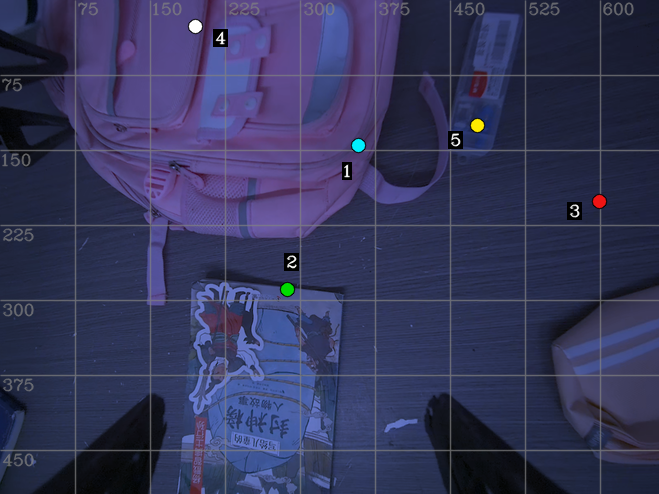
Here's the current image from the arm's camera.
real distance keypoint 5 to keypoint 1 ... 12.0 cm
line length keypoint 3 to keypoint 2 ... 30.2 cm
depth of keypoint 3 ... 27.8 cm
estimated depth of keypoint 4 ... 28.0 cm
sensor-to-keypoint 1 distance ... 25.1 cm
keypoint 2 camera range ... 30.5 cm
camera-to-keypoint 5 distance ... 28.0 cm
